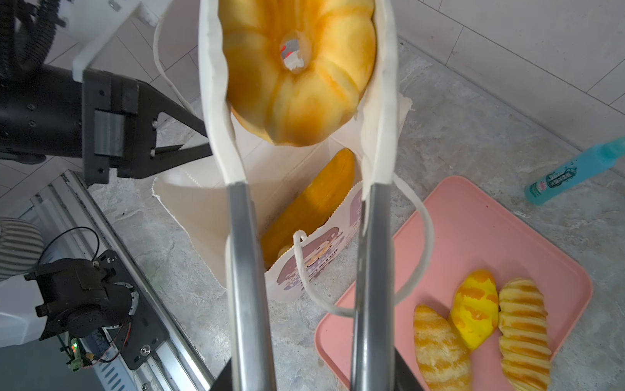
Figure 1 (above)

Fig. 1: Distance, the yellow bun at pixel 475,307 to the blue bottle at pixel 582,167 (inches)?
about 9.2 inches
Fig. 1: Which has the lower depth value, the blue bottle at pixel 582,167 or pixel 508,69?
the blue bottle at pixel 582,167
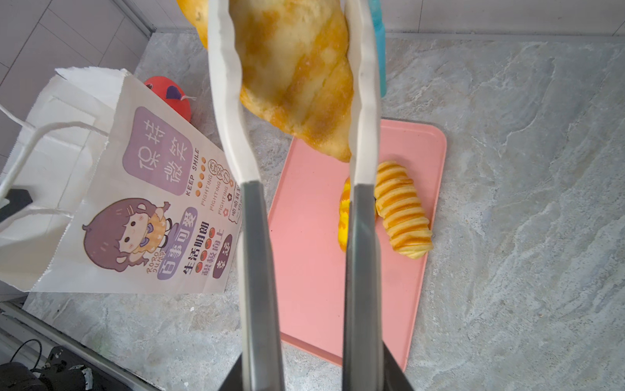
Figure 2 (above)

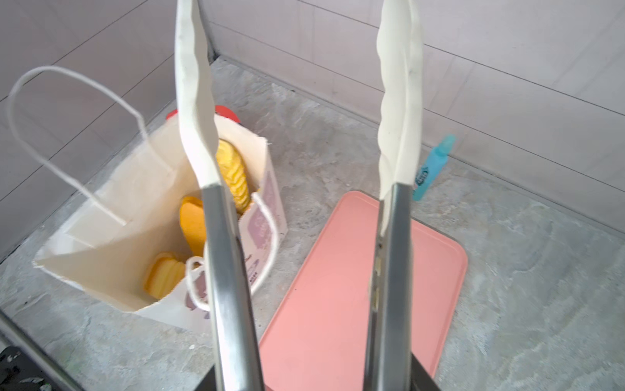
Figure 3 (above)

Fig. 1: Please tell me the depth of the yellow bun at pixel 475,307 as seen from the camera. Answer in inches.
about 14.6 inches
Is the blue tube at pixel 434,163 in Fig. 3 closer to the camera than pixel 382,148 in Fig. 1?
no
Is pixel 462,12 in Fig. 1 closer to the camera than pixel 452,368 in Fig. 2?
no
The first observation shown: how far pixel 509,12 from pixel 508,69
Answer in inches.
about 3.7 inches
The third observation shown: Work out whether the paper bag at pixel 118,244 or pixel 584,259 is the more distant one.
pixel 584,259
